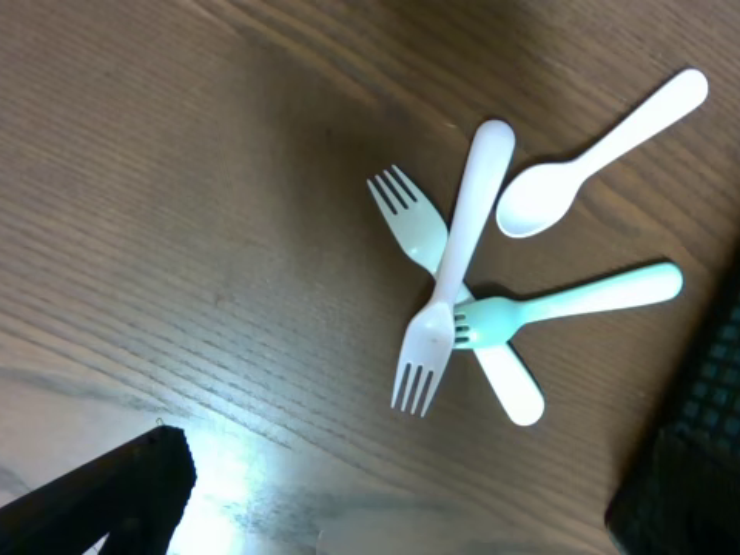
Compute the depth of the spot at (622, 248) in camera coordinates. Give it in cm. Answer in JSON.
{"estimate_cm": 28.1}
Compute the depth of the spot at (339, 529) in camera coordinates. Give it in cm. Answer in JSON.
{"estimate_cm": 26.8}
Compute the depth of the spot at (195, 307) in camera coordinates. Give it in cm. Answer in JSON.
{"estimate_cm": 25.5}
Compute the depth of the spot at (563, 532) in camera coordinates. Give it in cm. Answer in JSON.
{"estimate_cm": 28.4}
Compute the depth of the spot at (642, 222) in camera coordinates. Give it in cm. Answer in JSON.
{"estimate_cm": 28.2}
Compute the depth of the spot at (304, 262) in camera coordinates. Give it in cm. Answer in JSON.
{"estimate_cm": 26.0}
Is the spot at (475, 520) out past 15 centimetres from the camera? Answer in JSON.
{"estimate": true}
